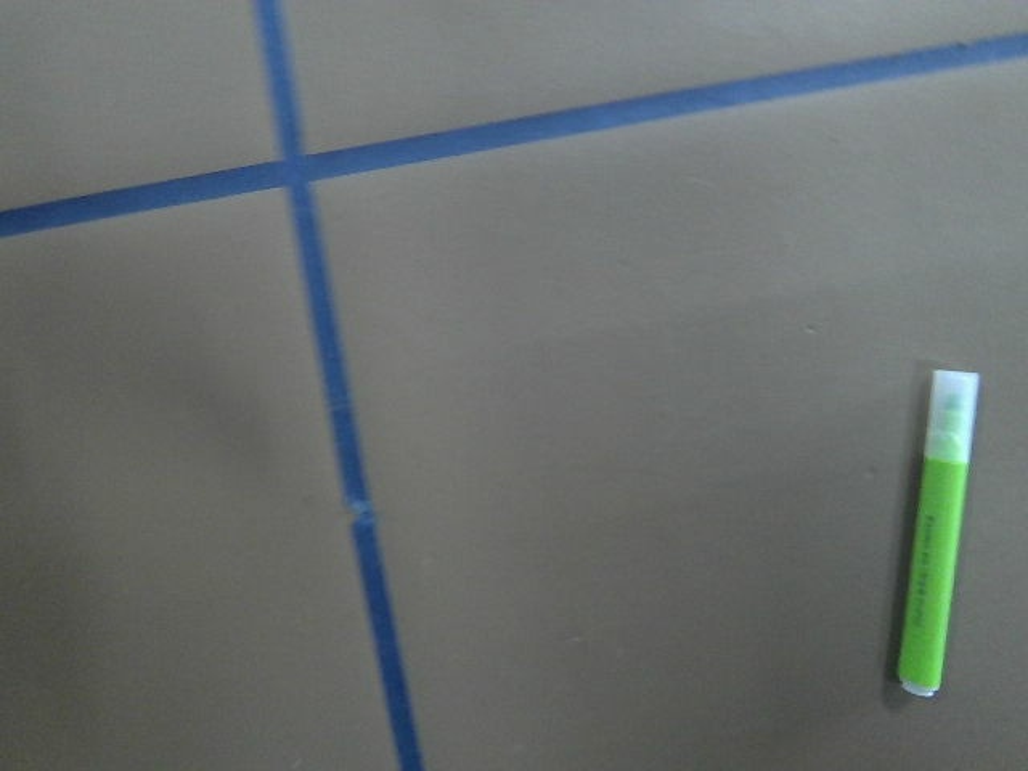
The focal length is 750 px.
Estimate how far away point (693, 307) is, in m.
0.301
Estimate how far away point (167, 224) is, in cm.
29.1
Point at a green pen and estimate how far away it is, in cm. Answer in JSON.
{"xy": [954, 389], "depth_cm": 30.7}
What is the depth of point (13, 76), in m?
0.284
